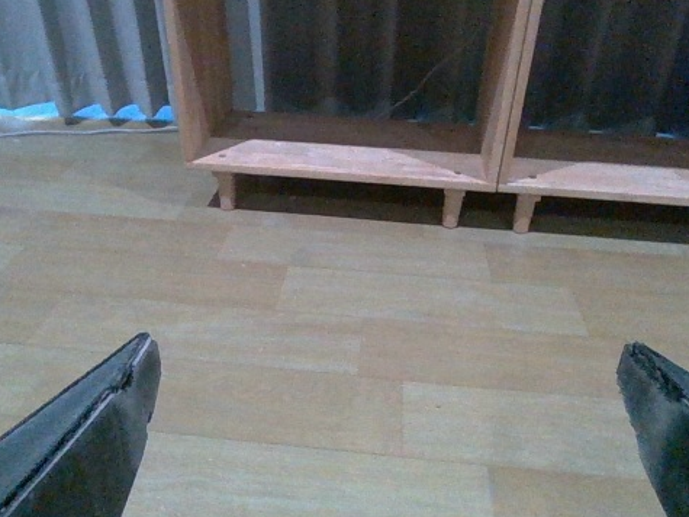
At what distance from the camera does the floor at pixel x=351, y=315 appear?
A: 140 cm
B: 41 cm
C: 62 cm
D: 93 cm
D
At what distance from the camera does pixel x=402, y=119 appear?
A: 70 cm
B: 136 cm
B
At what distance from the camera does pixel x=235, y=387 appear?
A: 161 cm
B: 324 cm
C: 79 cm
C
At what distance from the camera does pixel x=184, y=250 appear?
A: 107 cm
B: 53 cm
A
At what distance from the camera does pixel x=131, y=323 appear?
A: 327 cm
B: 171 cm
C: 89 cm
C
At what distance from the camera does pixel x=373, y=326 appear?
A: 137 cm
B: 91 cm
B
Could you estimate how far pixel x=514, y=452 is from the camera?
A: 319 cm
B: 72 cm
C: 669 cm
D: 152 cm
B
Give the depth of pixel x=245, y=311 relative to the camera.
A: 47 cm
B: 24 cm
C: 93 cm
C
